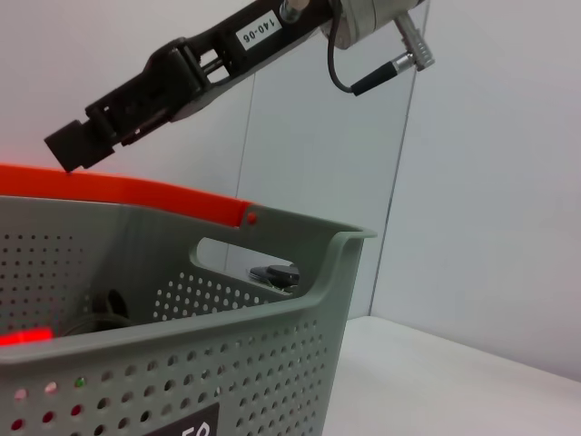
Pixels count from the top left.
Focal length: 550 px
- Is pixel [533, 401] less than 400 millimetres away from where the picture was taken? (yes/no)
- no
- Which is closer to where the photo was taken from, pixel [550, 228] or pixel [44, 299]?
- pixel [44, 299]
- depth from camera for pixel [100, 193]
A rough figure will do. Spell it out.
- four hundred seventy millimetres
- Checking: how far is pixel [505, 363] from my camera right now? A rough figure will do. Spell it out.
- eight hundred eleven millimetres
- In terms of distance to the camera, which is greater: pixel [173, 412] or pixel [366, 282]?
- pixel [366, 282]
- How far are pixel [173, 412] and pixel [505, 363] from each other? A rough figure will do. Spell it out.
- six hundred ninety-eight millimetres
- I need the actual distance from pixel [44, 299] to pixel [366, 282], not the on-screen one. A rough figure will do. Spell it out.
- five hundred eighty-eight millimetres
